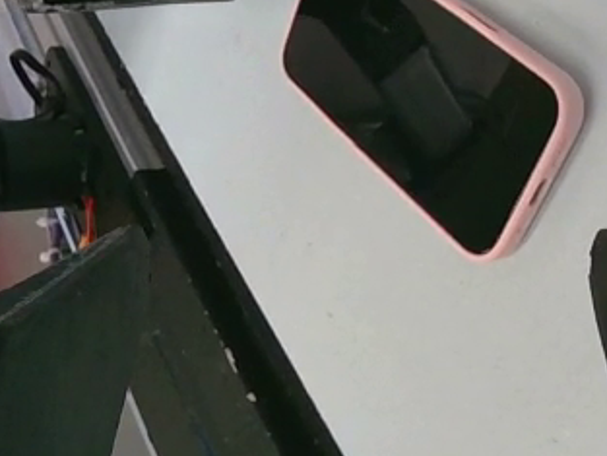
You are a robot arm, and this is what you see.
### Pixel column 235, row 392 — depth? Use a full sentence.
In this image, the depth of pixel column 235, row 392 is roughly 0.428 m.

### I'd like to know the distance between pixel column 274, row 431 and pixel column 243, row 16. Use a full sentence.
Pixel column 243, row 16 lies at a distance from pixel column 274, row 431 of about 0.216 m.

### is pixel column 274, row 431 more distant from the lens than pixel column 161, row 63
nope

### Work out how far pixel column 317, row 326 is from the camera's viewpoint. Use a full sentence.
The camera is separated from pixel column 317, row 326 by 0.369 m.

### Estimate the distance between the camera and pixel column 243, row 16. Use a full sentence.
Relative to the camera, pixel column 243, row 16 sits at a depth of 0.396 m.

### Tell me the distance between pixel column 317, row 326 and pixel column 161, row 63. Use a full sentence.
The direct distance between pixel column 317, row 326 and pixel column 161, row 63 works out to 0.205 m.

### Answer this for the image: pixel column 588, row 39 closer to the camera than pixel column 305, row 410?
yep

